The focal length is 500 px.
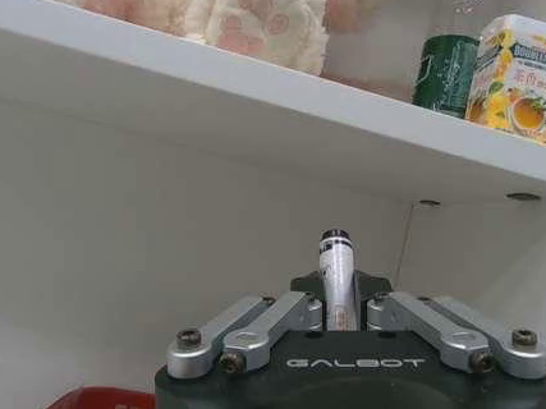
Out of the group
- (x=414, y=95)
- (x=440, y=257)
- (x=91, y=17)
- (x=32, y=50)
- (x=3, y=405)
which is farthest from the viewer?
(x=3, y=405)

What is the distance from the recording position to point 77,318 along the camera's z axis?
43.8 cm

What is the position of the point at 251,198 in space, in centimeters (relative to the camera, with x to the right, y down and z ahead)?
(-1.9, -0.6, 45.3)

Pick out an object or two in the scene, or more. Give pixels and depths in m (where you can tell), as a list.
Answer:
- juice carton [527, 77]: 0.262 m
- pen [335, 274]

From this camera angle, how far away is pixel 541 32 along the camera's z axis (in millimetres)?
263

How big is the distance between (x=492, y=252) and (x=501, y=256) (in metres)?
0.01

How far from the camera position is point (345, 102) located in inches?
8.61

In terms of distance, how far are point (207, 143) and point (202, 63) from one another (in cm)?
18.4

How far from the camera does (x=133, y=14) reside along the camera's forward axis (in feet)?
1.00

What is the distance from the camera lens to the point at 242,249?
1.481ft

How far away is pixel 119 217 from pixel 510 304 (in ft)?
1.04

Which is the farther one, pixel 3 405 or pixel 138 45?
pixel 3 405

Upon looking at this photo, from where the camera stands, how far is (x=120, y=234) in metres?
0.44

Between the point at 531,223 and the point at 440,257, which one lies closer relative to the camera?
the point at 531,223

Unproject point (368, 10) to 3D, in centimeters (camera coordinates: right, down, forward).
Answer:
(6.7, -13.6, 33.9)

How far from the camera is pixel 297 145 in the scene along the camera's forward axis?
0.30 m

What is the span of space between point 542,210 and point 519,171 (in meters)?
0.05

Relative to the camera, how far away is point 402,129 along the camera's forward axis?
221mm
